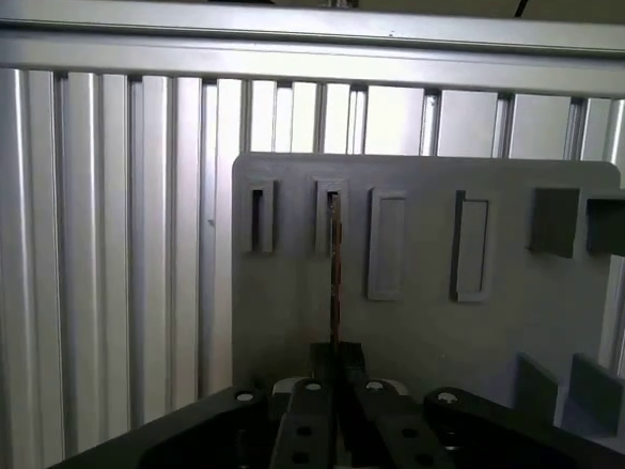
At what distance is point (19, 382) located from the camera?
9.39 inches

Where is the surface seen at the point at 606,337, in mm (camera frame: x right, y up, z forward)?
(169, -59, 243)

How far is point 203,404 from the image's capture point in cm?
10.4

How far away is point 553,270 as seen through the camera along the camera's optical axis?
23.1cm

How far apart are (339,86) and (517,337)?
169 millimetres

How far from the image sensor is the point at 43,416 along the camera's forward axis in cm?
24.1

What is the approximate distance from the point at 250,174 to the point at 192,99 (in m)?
0.05

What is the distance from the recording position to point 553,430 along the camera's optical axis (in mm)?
94

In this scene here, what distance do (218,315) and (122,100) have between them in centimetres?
12.8

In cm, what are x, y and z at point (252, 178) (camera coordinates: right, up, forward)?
(-3.1, 2.8, 21.6)

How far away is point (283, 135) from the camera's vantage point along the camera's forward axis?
228mm

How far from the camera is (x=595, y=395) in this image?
220 mm

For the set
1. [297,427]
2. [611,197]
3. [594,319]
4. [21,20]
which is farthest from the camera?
[594,319]

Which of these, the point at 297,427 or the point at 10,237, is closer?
the point at 297,427

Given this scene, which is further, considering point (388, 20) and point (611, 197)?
point (388, 20)

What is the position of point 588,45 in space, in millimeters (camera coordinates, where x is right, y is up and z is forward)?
(144, 99, 225)

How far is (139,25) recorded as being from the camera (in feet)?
0.71

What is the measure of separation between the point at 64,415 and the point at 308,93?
0.23 meters

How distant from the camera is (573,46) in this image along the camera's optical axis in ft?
0.74

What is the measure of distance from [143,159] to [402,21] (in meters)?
0.15

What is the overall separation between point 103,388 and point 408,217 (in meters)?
0.20

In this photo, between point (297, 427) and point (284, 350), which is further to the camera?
point (284, 350)

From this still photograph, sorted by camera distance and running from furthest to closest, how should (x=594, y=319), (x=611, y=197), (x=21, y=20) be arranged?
(x=594, y=319)
(x=21, y=20)
(x=611, y=197)
